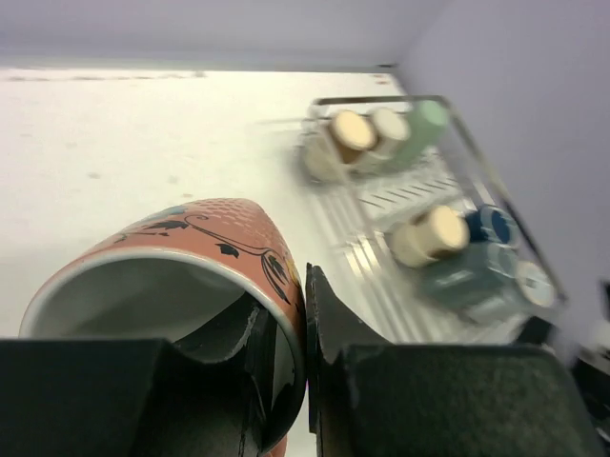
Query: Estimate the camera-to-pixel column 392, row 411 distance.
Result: 3.0cm
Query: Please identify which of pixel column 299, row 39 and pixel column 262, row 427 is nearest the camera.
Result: pixel column 262, row 427
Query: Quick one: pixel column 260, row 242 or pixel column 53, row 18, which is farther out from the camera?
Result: pixel column 53, row 18
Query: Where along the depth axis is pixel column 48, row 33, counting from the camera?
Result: 45.4cm
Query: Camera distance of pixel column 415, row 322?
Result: 55.8cm
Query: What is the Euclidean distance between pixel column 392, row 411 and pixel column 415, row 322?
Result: 56.2cm
